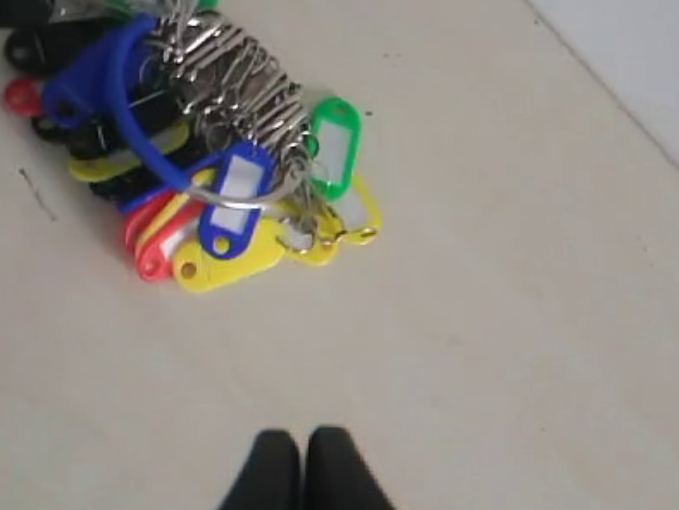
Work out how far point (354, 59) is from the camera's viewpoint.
~37.5 centimetres
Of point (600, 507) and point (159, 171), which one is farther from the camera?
point (600, 507)
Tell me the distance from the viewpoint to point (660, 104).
~42.4 centimetres
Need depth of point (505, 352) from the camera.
~38.2 centimetres
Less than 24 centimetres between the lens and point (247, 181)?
no
